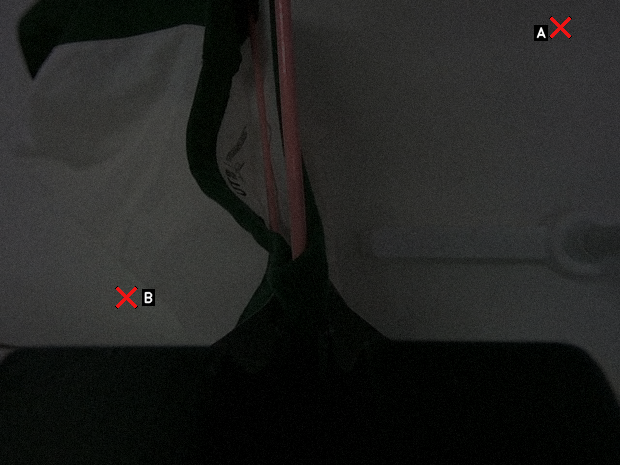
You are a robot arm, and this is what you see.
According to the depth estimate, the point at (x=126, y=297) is 16.0 inches from the camera.
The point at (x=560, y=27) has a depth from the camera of 13.4 inches.
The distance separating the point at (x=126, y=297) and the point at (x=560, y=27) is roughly 19.6 inches.
